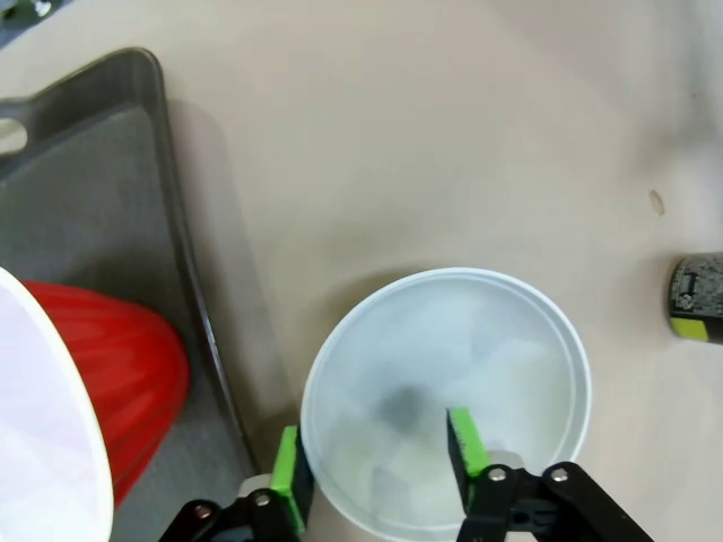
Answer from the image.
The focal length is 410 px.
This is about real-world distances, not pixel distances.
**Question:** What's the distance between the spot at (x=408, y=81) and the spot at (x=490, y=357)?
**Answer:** 5.4 in

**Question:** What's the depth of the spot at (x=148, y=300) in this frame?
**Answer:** 6.2 in

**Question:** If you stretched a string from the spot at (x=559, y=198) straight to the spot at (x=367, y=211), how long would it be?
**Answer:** 4.1 in

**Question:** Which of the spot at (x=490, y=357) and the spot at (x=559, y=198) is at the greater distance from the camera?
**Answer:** the spot at (x=559, y=198)

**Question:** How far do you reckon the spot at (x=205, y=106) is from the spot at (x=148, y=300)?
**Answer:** 3.6 in

